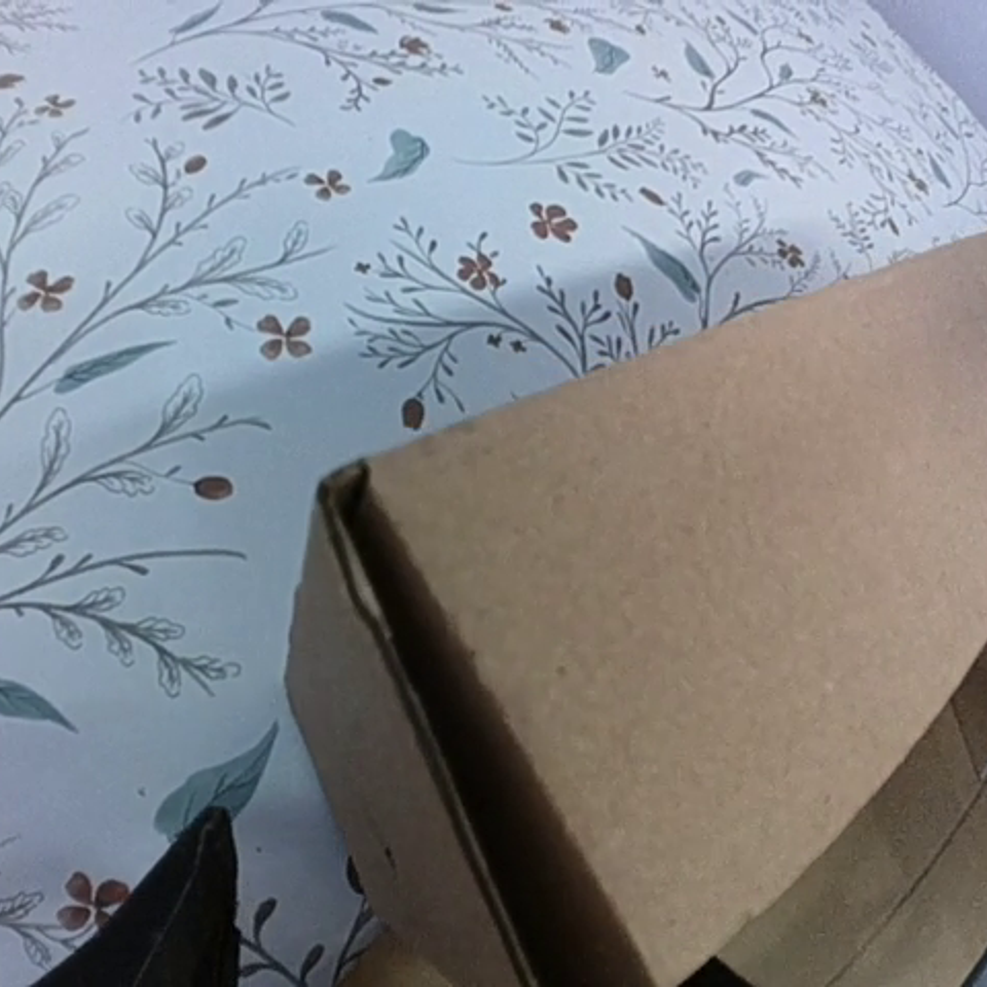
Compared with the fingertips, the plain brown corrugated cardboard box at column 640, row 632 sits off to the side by 0.020 meters to the right.
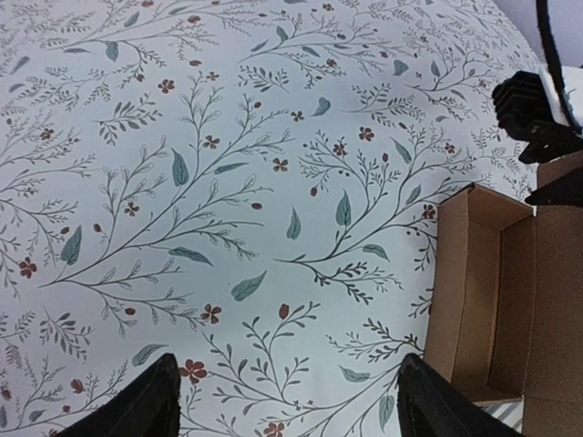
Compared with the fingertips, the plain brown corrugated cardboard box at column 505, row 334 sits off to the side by 0.212 meters to the right.
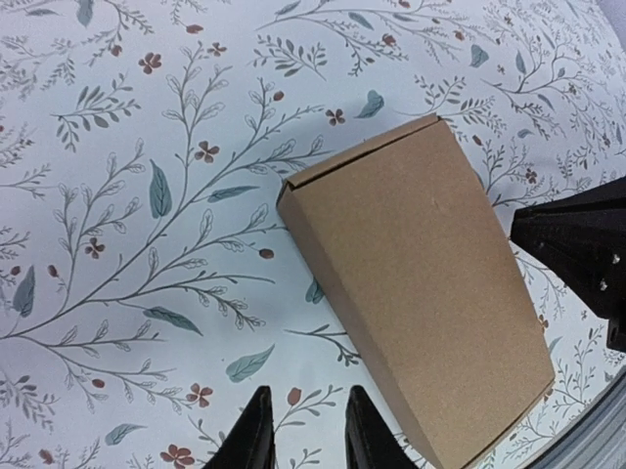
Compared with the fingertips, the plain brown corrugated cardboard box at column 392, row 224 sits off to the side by 0.036 meters to the right.
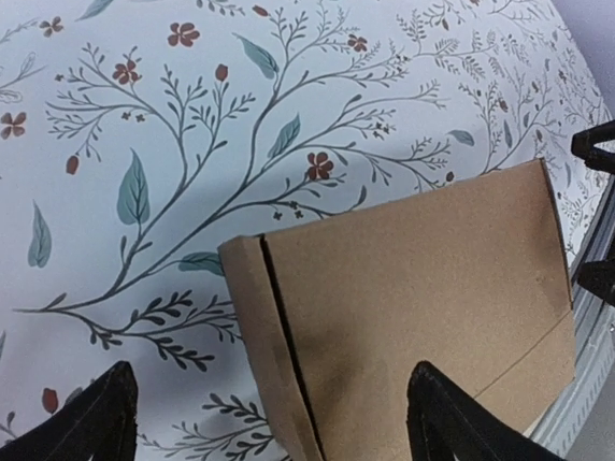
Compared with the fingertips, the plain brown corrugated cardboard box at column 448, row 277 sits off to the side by 0.068 meters to the right.
